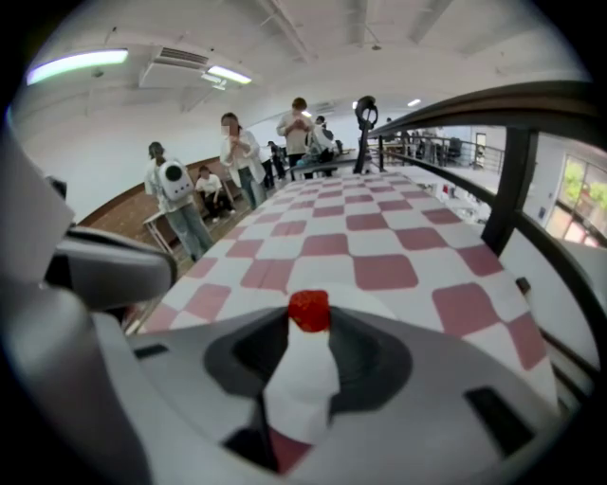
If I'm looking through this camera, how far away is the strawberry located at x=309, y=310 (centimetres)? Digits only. 9.5
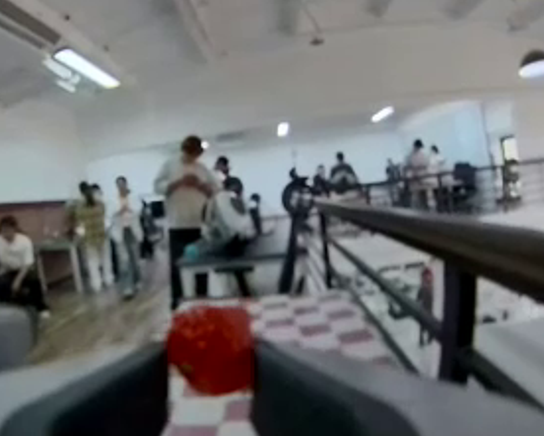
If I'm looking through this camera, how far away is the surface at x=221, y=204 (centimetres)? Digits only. 205.0
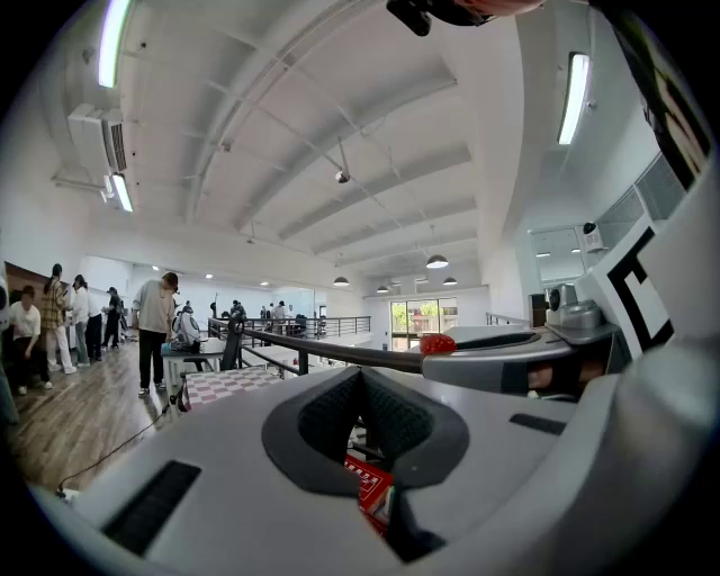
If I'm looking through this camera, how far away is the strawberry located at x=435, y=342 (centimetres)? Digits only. 12.6
